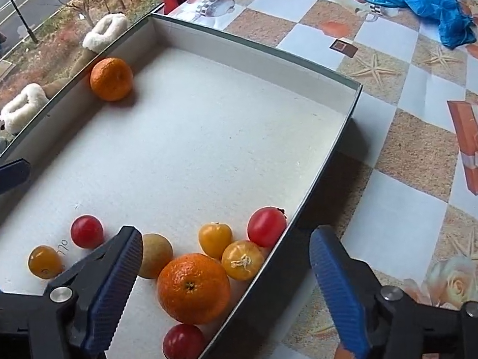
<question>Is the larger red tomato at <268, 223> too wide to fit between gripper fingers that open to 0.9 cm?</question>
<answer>Yes.</answer>
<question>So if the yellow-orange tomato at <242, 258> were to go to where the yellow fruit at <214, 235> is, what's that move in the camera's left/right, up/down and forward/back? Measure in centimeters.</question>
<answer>Left 1.6 cm, then up 0.9 cm, then forward 1.4 cm.</answer>
